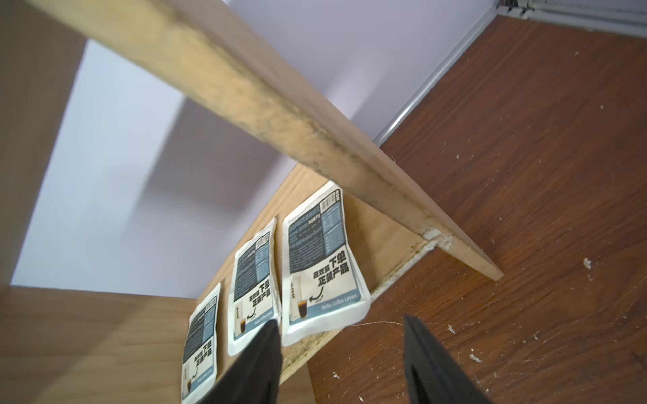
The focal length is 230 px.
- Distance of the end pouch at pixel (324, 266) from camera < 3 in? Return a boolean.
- false
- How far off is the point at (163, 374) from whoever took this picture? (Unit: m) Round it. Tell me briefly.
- The point at (163, 374) appears at a camera distance of 0.31 m.
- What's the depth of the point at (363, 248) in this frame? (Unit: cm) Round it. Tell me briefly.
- The camera is separated from the point at (363, 248) by 19 cm.
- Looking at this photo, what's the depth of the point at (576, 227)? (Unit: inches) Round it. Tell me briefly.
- In this image, the depth of the point at (576, 227) is roughly 10 in.
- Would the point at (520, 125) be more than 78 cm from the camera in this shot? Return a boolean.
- false
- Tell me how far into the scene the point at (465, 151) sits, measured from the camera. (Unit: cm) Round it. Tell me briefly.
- Measured from the camera, the point at (465, 151) is 39 cm away.
